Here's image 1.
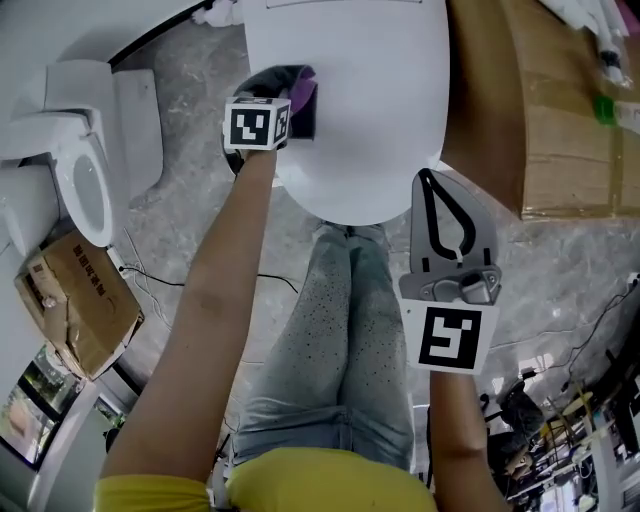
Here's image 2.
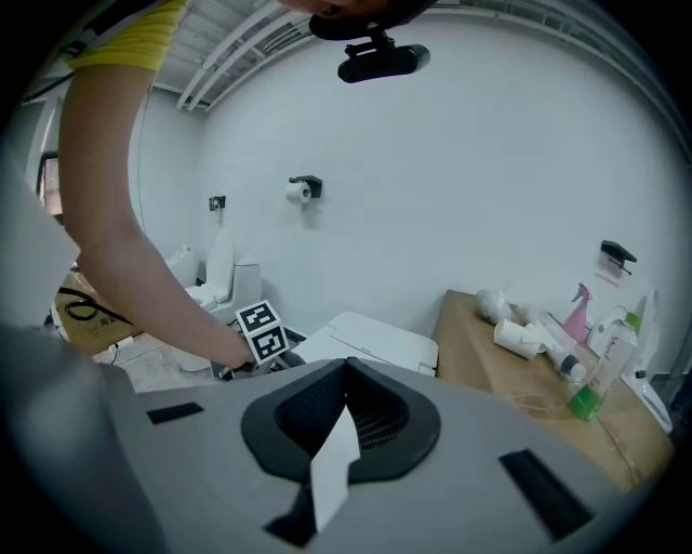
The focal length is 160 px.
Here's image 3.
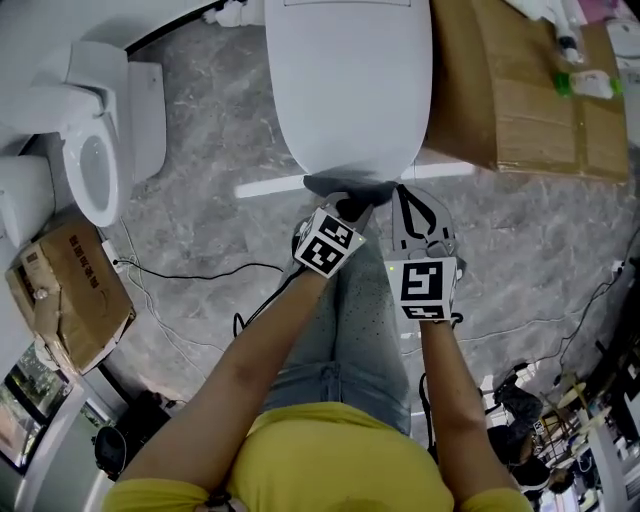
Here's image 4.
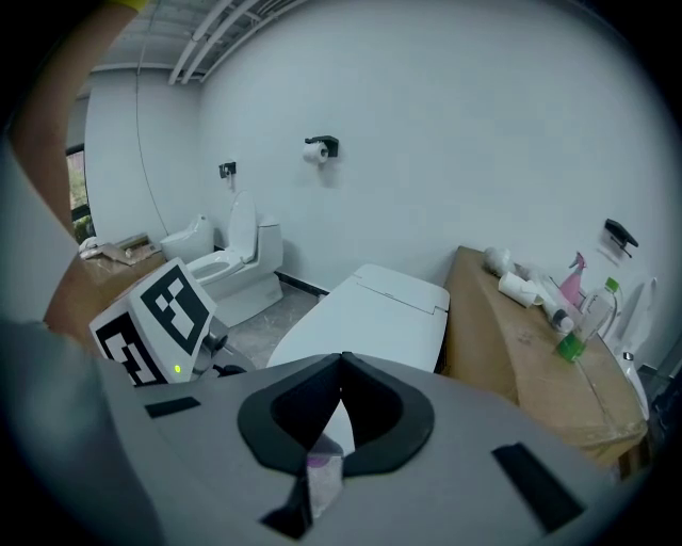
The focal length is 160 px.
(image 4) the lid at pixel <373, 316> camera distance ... 475 mm
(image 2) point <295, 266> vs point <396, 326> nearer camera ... Point <396, 326>
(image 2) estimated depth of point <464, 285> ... 619 mm
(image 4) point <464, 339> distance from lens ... 325 mm
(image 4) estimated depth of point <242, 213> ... 903 mm
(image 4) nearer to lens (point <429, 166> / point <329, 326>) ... Point <329, 326>
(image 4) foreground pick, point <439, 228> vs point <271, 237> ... Point <439, 228>
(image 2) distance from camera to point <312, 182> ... 777 mm
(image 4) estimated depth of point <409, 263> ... 834 mm
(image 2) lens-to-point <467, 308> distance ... 470 mm
